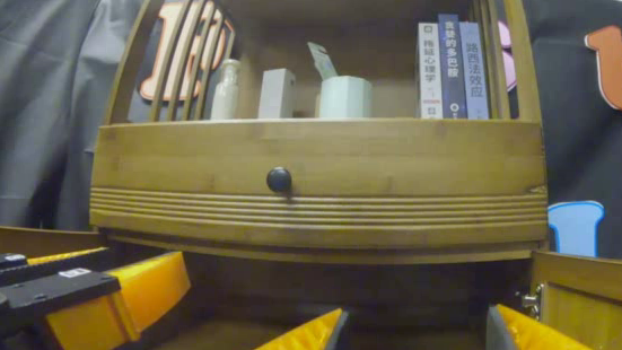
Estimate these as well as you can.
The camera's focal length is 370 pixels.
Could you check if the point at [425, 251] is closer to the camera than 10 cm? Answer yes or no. No.
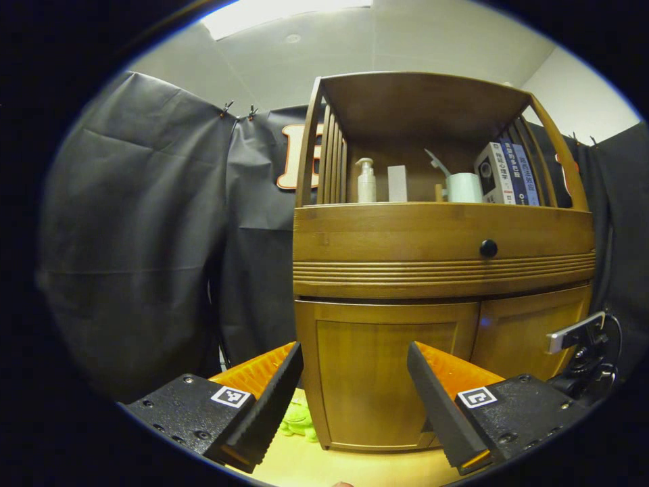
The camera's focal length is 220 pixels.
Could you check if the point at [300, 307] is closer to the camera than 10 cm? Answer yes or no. No.
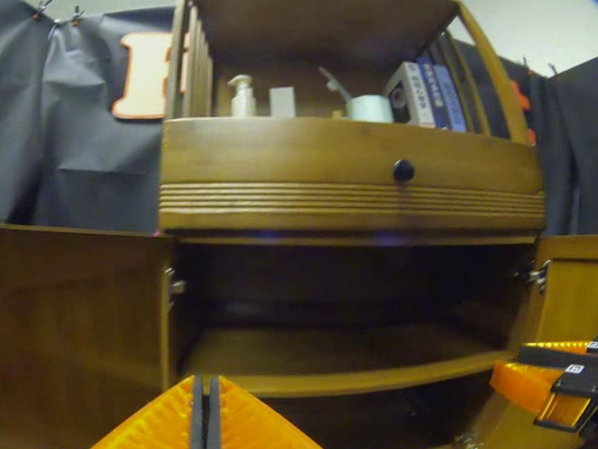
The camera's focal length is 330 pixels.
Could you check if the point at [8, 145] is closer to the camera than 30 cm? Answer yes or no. No.
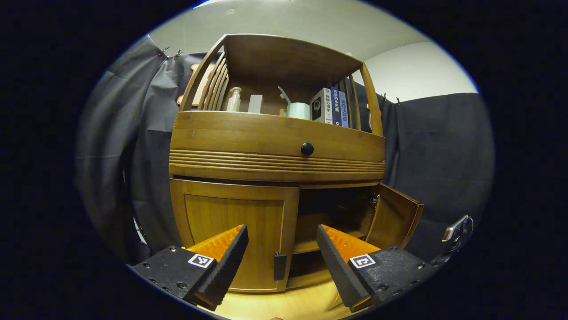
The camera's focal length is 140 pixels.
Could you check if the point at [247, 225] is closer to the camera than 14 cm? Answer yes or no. No.
